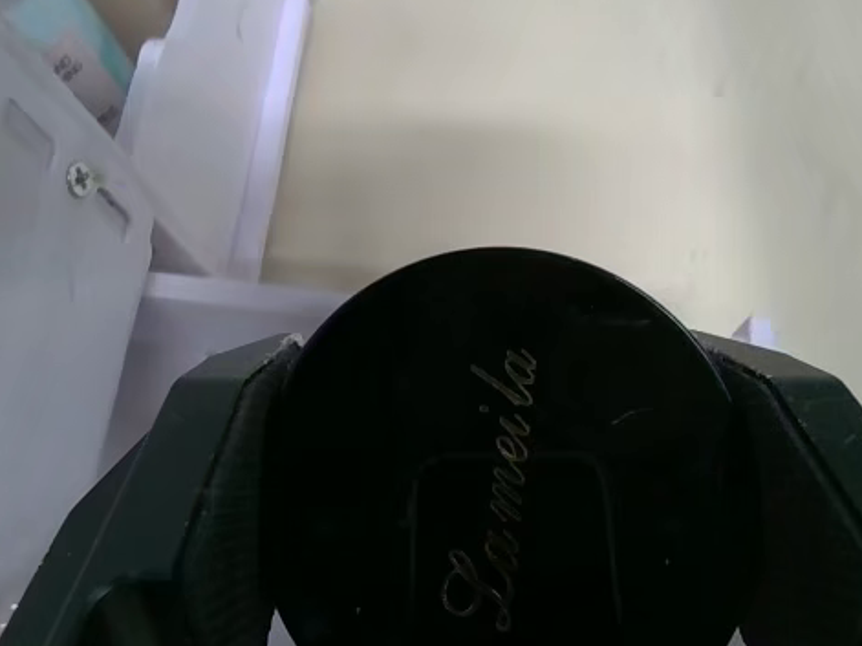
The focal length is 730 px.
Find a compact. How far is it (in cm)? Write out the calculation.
Location: (500, 493)
Opposite edges: (264, 494), (747, 494)
Span in the image = 747 - 264 = 483 px
Real span: about 4.9 cm
Depth = focal length * real span / span in the image = 730 * 4.9 / 483 = 7.4 cm
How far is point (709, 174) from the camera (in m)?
0.20
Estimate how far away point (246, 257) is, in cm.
19.2
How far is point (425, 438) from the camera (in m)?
0.07
